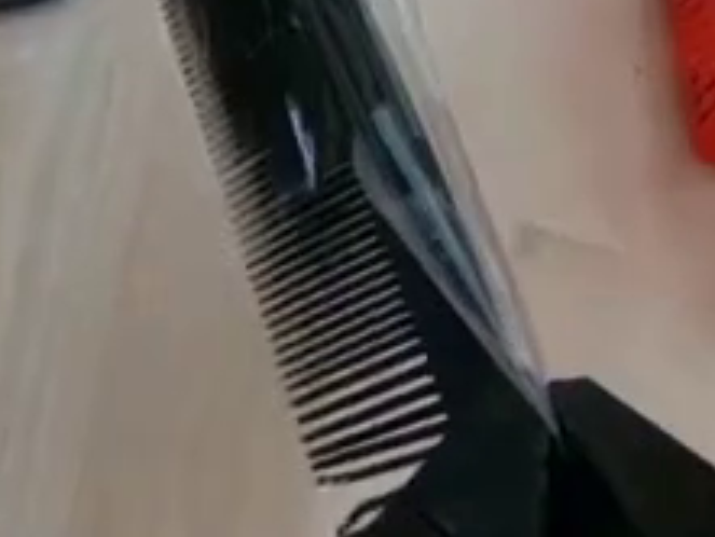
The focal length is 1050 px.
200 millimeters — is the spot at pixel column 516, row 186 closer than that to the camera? nope
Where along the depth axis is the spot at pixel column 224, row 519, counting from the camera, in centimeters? 20.2
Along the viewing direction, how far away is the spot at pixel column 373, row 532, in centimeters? 7.1
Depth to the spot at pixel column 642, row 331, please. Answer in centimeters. 26.8
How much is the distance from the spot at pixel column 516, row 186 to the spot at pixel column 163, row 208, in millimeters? 94
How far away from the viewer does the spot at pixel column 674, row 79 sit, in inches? 12.4
